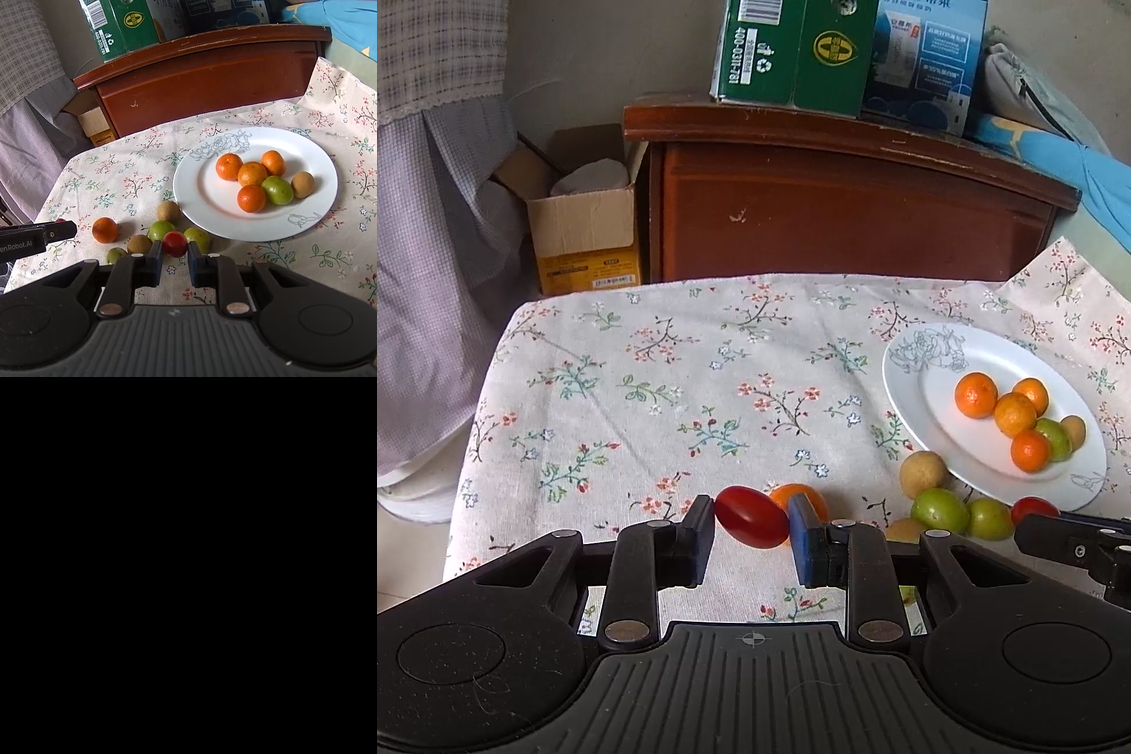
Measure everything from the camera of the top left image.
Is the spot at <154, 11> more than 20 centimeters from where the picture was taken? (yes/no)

Yes.

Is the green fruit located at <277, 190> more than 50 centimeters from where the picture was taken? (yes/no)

No.

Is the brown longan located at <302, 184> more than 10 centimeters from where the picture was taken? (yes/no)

Yes.

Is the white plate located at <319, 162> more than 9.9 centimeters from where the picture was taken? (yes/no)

Yes.

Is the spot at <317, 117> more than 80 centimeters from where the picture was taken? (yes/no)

No.

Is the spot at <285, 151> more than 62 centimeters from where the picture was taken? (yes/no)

No.

